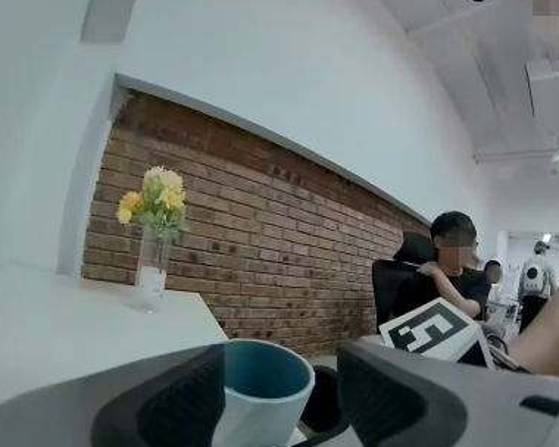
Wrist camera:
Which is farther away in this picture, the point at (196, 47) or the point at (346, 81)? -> The point at (346, 81)
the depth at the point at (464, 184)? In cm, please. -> 218.5 centimeters
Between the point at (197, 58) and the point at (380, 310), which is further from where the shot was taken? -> The point at (380, 310)
